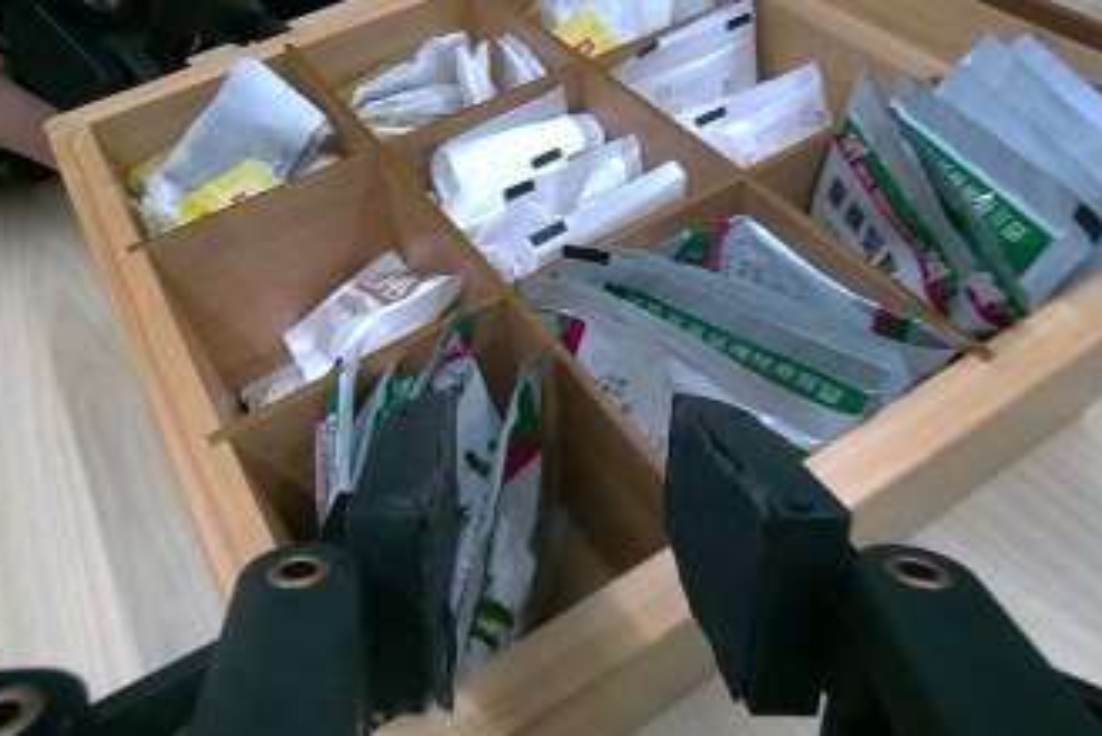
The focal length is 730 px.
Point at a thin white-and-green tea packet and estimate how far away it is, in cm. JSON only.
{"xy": [734, 247], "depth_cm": 17.9}
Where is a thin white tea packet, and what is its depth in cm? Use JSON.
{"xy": [388, 300], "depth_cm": 18.8}
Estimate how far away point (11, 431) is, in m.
0.248
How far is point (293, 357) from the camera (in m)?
0.237
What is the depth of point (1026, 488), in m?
0.207
